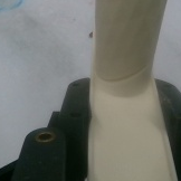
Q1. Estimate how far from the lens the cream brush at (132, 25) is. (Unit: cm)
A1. 8.0 centimetres

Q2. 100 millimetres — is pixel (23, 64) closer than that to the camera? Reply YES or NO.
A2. NO

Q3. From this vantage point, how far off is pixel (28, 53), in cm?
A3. 28.3 centimetres

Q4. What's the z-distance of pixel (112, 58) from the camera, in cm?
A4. 9.1 centimetres

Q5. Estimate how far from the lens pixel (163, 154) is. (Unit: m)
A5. 0.077 metres

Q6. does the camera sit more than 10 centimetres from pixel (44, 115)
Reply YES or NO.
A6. YES

